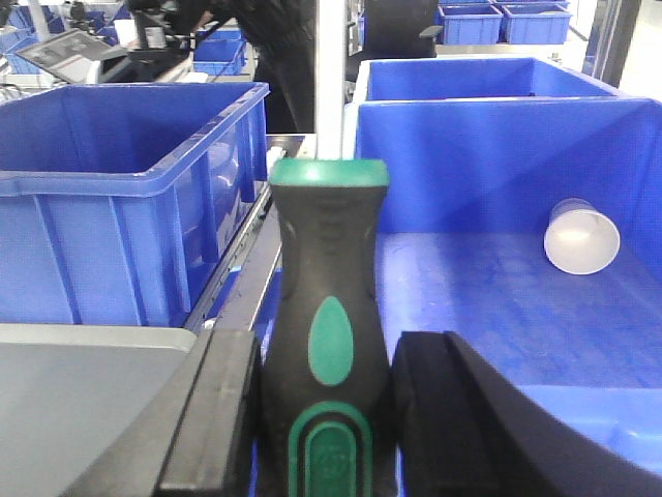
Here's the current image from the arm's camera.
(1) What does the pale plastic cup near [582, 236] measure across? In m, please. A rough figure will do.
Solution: 0.08 m.
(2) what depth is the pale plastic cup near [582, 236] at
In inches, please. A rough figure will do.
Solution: 22 in.
